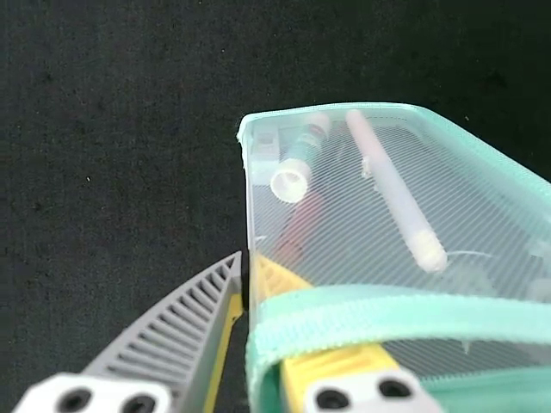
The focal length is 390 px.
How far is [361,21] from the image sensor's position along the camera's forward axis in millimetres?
264

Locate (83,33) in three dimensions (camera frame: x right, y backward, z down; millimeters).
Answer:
(-123, -265, -113)

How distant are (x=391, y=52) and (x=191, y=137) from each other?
14.7 centimetres

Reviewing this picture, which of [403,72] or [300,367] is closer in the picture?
[300,367]

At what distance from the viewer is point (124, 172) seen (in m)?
0.270

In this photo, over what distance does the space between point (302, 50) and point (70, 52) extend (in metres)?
0.157

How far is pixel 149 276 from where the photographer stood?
27.4 cm

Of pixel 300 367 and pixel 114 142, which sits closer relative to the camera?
pixel 300 367

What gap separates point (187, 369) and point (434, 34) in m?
0.267

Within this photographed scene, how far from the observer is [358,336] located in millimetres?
84

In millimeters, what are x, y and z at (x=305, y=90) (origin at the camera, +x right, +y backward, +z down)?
(26, -267, -75)

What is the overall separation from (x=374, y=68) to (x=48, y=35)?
0.221 m

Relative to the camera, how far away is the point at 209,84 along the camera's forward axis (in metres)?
0.266

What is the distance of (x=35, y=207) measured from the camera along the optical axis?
0.271 m

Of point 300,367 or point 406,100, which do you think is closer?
point 300,367

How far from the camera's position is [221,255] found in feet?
0.897

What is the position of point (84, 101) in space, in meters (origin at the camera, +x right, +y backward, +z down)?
(-0.123, -0.267, -0.068)

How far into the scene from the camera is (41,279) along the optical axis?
0.274 meters

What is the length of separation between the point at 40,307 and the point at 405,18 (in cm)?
31.9

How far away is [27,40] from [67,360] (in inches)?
8.77

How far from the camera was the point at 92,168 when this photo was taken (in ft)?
0.885
